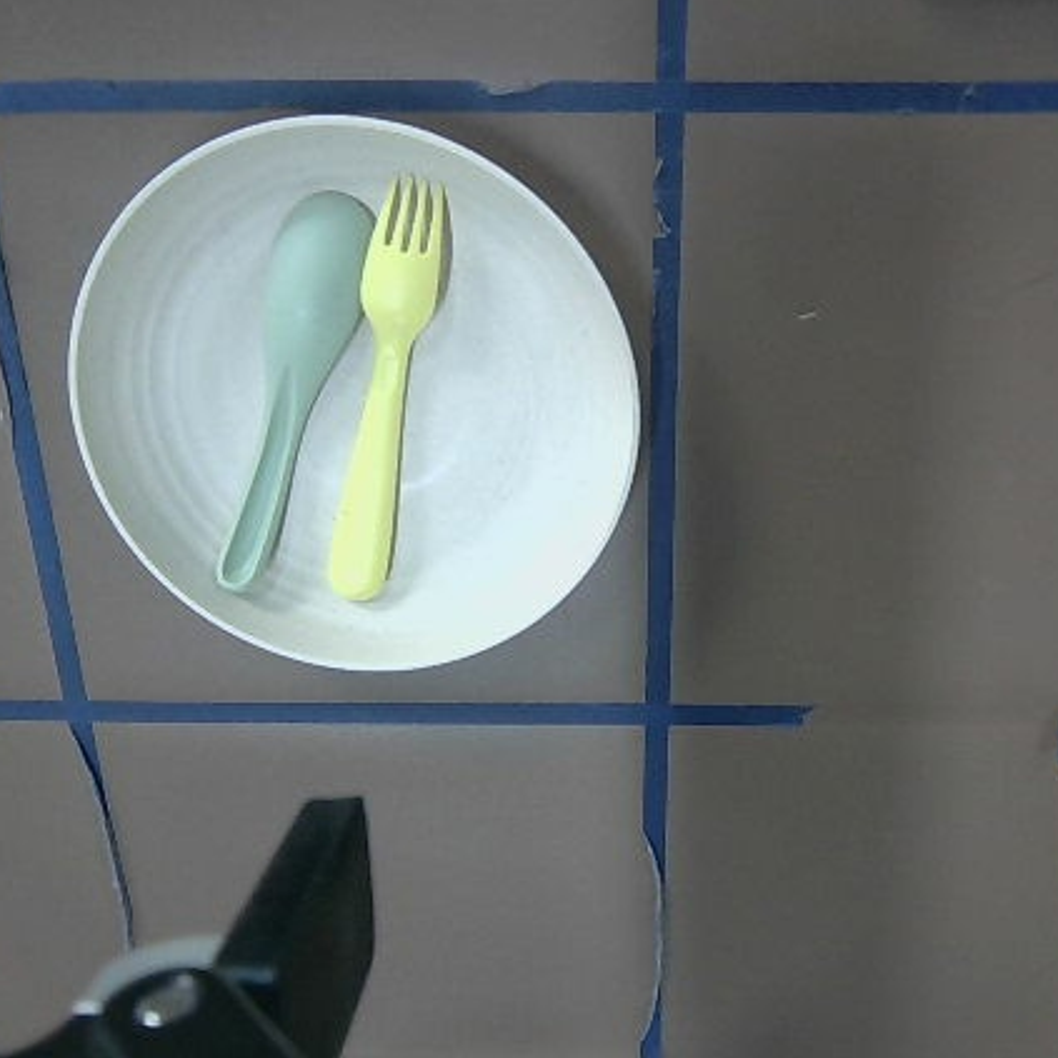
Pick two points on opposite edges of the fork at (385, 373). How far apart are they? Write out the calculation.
True size ≈ 15.5 cm
Opposite edges: (342, 596), (423, 181)
Size in the image = sqrt((423 - 342)^2 + (596 - 181)^2) = 423 px
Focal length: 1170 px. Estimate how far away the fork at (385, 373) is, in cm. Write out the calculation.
Distance = focal length * true size / size in the image = 1170 * 15.5 / 423 = 42.9 cm
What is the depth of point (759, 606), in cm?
45.9
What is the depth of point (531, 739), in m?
0.482
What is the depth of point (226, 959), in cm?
10.8
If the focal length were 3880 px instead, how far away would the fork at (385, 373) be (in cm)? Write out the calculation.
Distance = focal length * true size / size in the image = 3880 * 15.5 / 423 = 142.2 cm
